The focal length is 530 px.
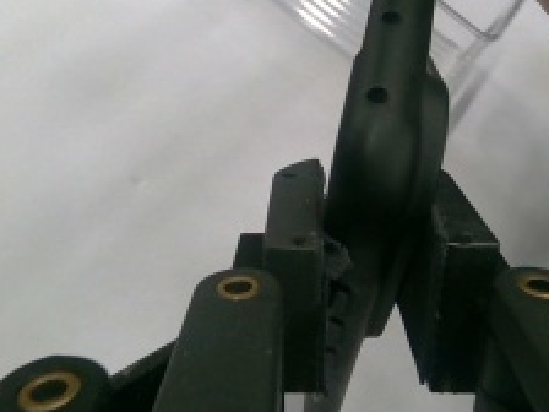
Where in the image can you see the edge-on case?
(388, 114)

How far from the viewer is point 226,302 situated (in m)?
0.07

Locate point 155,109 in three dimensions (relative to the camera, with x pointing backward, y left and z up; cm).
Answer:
(-28.5, 6.3, 5.1)

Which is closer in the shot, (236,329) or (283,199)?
(236,329)

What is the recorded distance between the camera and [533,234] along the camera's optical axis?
0.34 meters

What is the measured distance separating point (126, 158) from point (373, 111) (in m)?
0.20

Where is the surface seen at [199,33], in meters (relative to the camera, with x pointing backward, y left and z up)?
(-0.321, 0.045, 0.104)

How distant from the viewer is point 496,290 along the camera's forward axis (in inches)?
2.87

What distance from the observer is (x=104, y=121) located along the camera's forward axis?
0.27 meters

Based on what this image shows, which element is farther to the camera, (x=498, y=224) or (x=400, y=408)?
(x=498, y=224)

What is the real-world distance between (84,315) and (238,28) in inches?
7.83

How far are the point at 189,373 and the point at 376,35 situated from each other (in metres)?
0.07

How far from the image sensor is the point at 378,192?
3.42 inches

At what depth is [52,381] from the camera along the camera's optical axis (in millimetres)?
61

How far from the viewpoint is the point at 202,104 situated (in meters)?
0.30

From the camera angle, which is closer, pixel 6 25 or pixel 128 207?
pixel 128 207

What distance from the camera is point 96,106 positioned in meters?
0.27

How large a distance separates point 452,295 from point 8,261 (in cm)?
19.9
